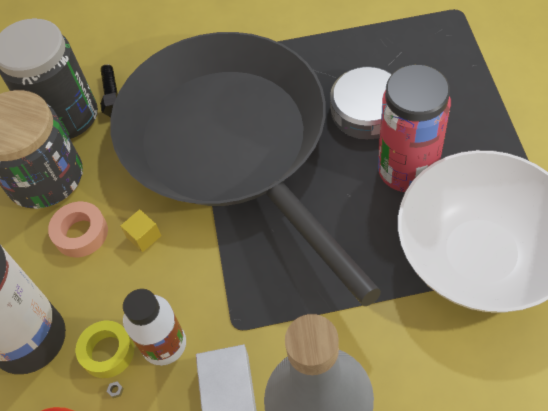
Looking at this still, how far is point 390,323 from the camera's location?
728mm

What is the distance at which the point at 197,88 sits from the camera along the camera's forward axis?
89.7cm

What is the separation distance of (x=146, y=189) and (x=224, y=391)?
0.867ft

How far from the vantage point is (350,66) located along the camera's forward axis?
90.0cm

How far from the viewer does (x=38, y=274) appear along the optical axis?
79.2cm

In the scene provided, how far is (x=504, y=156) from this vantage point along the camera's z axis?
74.9cm

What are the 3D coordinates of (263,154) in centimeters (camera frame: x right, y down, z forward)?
(-1.2, -5.8, 83.9)

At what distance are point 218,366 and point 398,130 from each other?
0.923 ft

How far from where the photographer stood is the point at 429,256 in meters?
0.75

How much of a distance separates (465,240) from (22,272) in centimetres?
43.3

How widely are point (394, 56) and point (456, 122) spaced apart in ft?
0.40

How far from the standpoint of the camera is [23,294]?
658 mm

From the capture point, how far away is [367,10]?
94.8cm

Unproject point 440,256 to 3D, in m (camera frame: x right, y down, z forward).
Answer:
(0.172, 0.053, 0.753)

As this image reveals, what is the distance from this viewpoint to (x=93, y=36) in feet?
3.16

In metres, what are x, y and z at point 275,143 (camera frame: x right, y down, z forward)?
(0.002, -0.071, 0.846)
